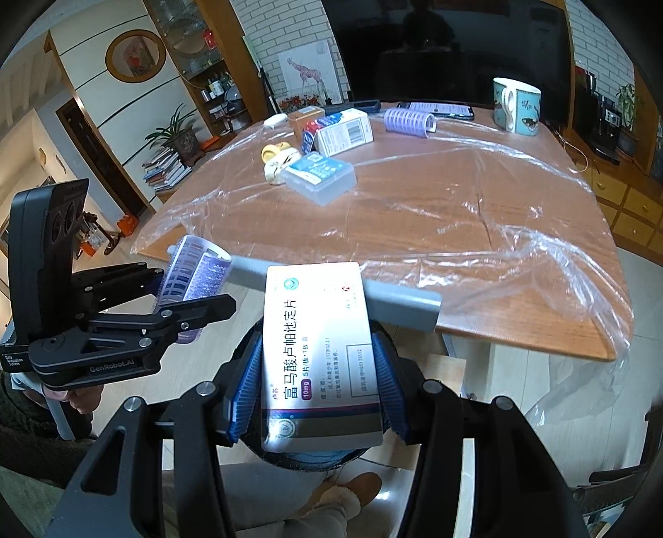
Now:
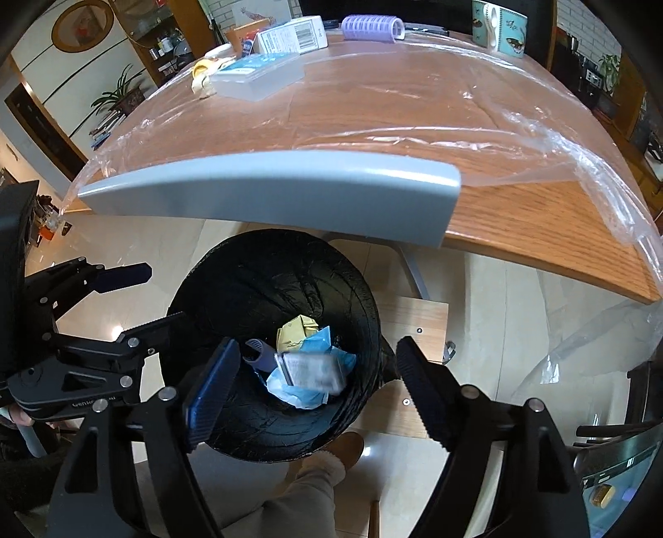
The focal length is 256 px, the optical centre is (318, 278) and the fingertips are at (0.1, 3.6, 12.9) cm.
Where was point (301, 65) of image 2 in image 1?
[353, 169]
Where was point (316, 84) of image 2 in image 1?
[365, 196]
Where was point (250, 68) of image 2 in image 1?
[317, 178]
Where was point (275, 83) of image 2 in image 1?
[335, 191]
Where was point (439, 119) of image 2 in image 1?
[448, 239]
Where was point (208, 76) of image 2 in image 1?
[279, 169]
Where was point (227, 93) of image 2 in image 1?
[295, 189]
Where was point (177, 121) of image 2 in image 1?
[255, 205]
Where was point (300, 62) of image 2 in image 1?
[353, 168]
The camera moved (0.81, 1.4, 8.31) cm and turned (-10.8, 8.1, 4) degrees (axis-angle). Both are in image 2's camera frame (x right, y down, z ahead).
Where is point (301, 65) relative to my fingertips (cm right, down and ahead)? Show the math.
In image 1: (353, 169)
Lens distortion: too large to triangulate
Depth by eye ~ 15.4 cm
Right of the camera ~ -1.4 cm
Down from the camera ~ -17.4 cm
Offset = (right, down, depth) - fingertips = (-1.4, -17.4, 15.4) - (0.1, 3.6, 12.9) = (-1.5, -21.0, 2.5) cm
If I closed now, would that point be between the fingertips? no
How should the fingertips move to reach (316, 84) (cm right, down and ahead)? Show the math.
In image 1: (365, 196)
Lens distortion: too large to triangulate
Depth by eye ~ 15.3 cm
Right of the camera ~ -0.2 cm
Down from the camera ~ -14.8 cm
Offset = (right, down, depth) - fingertips = (-0.2, -14.8, 15.3) - (0.1, 3.6, 12.9) = (-0.3, -18.4, 2.4) cm
If I closed now, would that point be between the fingertips? no
